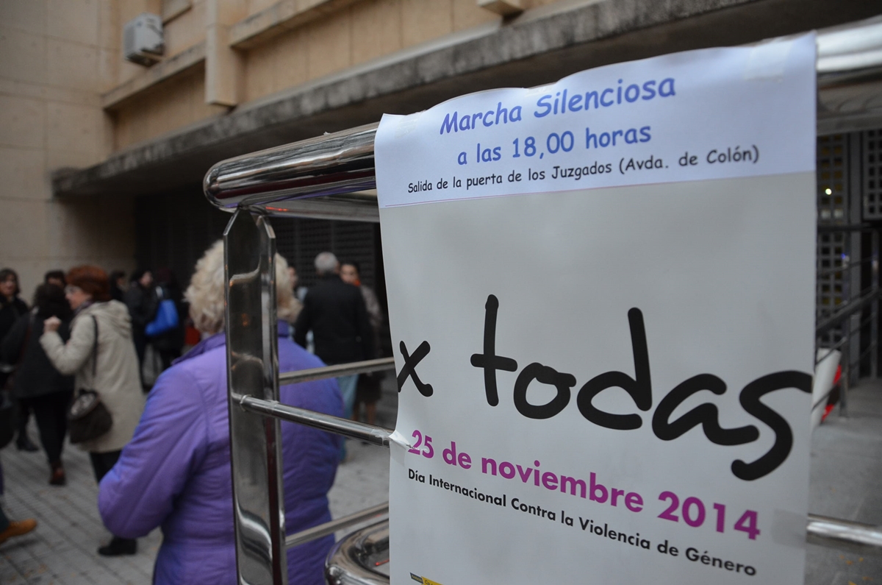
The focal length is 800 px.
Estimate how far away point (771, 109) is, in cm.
143.0
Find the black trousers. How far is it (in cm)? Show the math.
Location: (103, 469)
Endpoints: (101, 453), (120, 540)
Size in the image = √((120 − 101)² + (540 − 453)²) = 89 px
True size ≈ 45.6 cm
Distance = focal length × true size / size in the image = 800 × 45.6 / 89 = 409.9 cm
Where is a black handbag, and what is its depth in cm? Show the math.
Location: (88, 408)
Endpoints: (85, 440), (93, 316)
Size in the image = √((93 − 85)² + (440 − 316)²) = 124 px
True size ≈ 62.7 cm
Distance = focal length × true size / size in the image = 800 × 62.7 / 124 = 404.5 cm
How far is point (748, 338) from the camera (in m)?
1.445
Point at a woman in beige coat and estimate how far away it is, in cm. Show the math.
Location: (103, 366)
Endpoints: (84, 266), (129, 552)
Size in the image = √((129 − 84)² + (552 − 266)²) = 290 px
True size ≈ 151.1 cm
Distance = focal length × true size / size in the image = 800 × 151.1 / 290 = 416.8 cm
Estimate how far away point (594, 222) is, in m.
1.511
